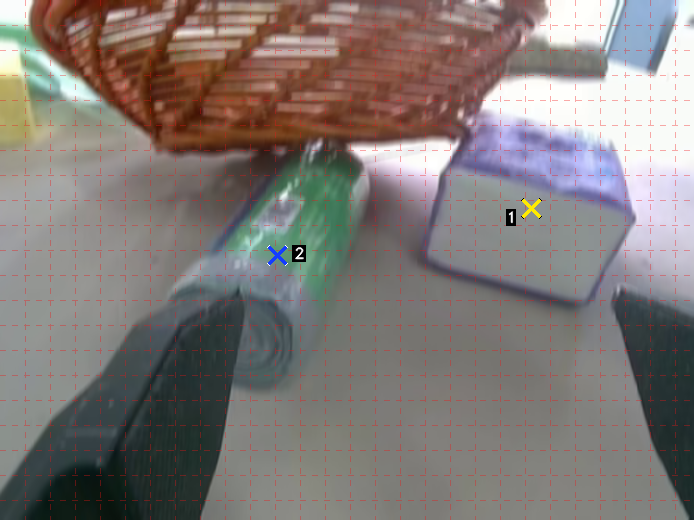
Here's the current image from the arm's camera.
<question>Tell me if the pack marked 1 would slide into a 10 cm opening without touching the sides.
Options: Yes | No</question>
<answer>Yes</answer>
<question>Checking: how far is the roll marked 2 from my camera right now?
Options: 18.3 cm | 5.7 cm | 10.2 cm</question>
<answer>18.3 cm</answer>
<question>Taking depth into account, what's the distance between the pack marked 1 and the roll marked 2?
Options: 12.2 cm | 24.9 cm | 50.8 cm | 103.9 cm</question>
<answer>12.2 cm</answer>
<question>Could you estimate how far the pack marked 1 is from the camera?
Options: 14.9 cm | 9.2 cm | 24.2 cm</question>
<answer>24.2 cm</answer>
